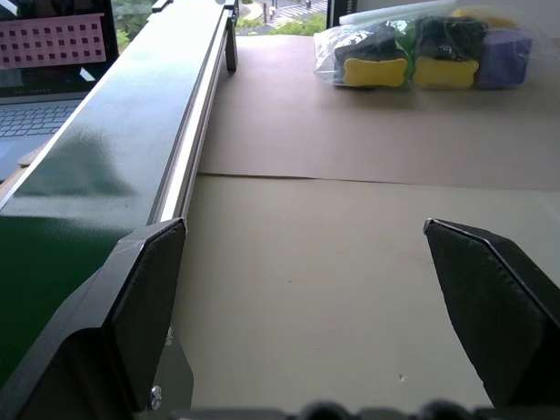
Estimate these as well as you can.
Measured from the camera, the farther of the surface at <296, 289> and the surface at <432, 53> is the surface at <432, 53>.
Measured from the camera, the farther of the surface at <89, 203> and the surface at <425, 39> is the surface at <425, 39>.
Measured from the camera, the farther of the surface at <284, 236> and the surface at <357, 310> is the surface at <284, 236>.
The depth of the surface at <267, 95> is 0.437 meters.
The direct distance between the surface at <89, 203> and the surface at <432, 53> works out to 0.416 meters.
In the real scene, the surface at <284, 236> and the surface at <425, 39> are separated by 0.324 meters, point to point.
